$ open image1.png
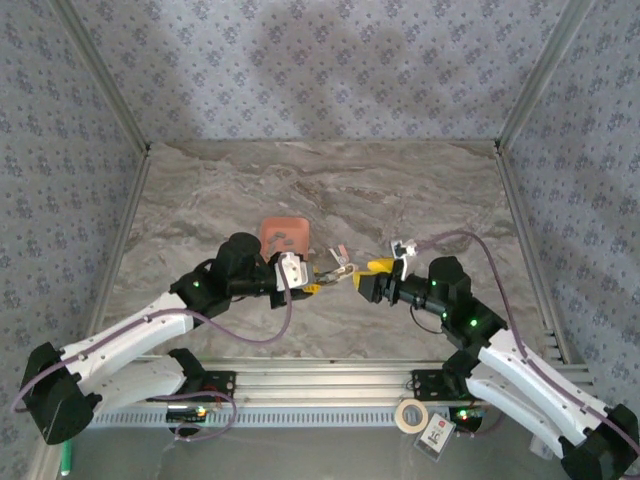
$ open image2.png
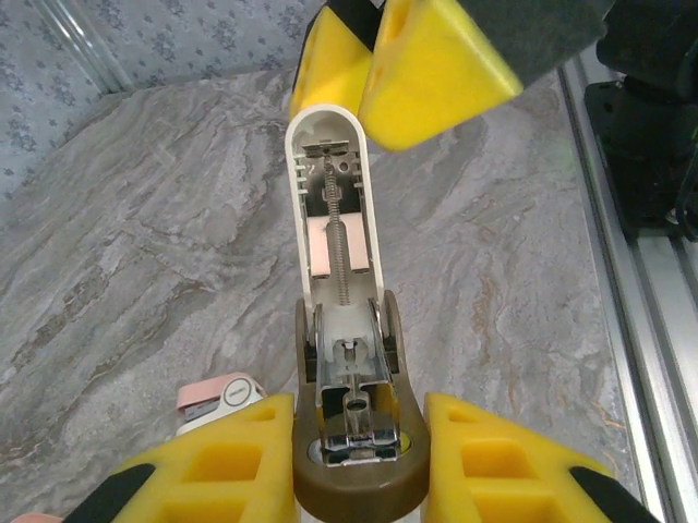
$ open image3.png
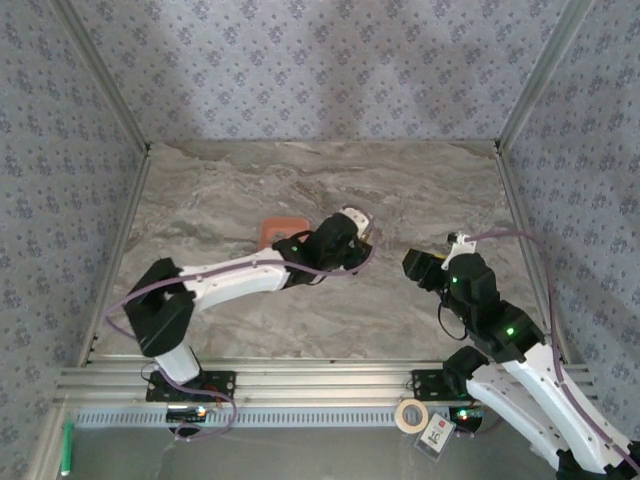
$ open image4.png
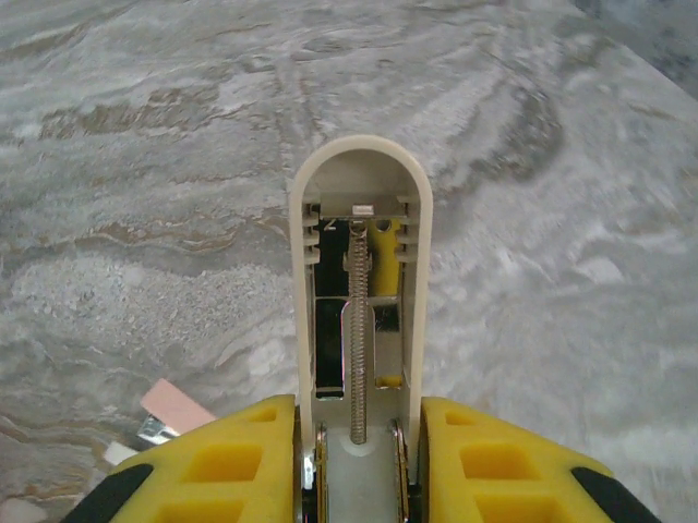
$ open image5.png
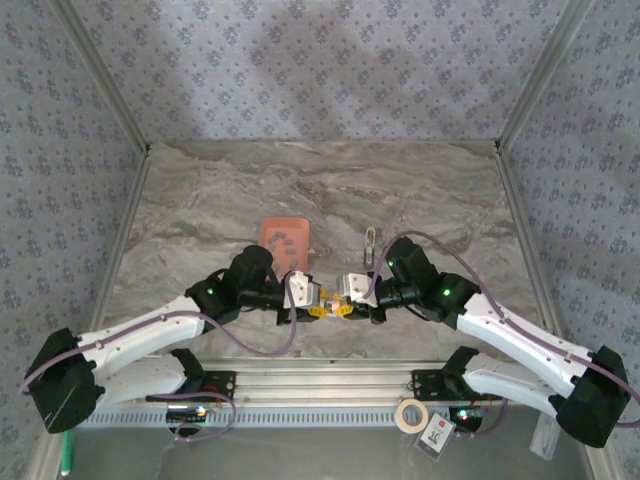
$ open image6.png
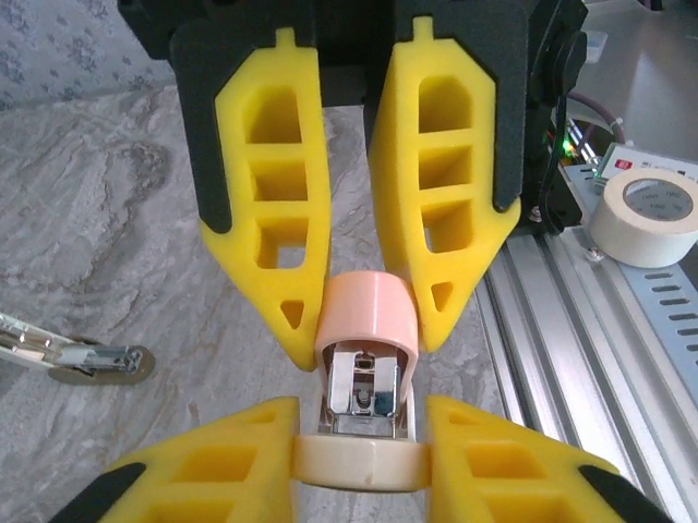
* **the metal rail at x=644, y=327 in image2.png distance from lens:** 11 inches.
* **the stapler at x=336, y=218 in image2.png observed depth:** 5 inches.
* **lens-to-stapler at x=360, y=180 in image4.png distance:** 3 inches.
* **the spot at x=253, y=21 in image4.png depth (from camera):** 14 inches.
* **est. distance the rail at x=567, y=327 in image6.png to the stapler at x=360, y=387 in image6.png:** 10 inches.
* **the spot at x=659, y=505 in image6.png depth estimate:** 9 inches.
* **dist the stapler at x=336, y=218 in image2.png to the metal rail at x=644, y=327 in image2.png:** 11 inches.
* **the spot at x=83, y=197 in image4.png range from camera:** 11 inches.
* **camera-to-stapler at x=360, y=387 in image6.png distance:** 3 inches.
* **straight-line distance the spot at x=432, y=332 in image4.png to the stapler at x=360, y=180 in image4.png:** 8 inches.
